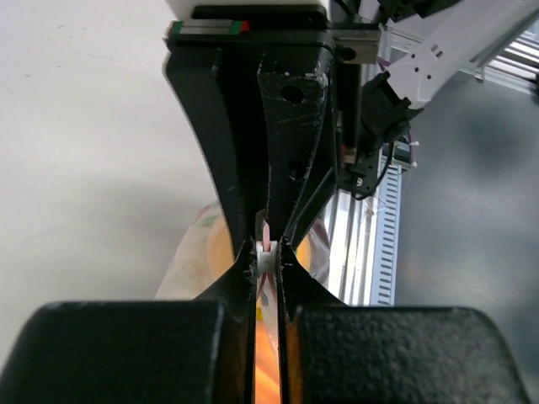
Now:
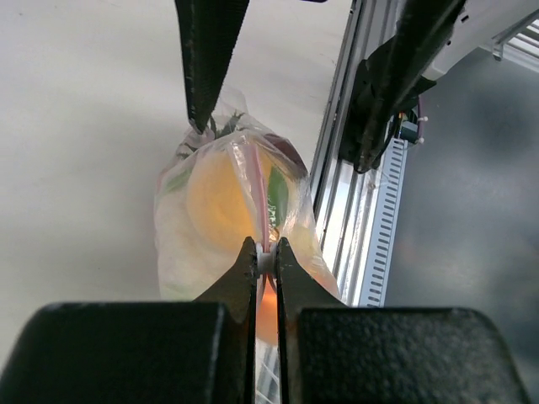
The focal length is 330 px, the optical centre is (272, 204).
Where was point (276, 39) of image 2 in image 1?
hidden
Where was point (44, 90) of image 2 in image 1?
[51, 145]
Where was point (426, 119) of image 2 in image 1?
[417, 143]
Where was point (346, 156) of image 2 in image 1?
[343, 186]
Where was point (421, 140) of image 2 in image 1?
[414, 164]
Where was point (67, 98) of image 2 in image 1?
[73, 151]
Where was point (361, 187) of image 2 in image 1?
[360, 214]
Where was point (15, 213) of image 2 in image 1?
[27, 265]
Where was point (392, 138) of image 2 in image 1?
[386, 164]
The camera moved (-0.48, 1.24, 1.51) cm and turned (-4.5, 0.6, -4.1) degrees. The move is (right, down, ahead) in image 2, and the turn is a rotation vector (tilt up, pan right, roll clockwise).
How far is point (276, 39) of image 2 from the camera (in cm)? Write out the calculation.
In image 1: hidden, so can't triangulate
Estimated depth ~ 57.1 cm
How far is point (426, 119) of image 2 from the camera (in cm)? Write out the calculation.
In image 1: (417, 143)
Lens distortion: small
Without the rotation = (417, 143) rotated by (4.5, -0.6, 4.1) degrees = (420, 127)
Disparity in y = 127 - 119 = 8 px, too small to triangulate
Estimated depth ~ 58.7 cm
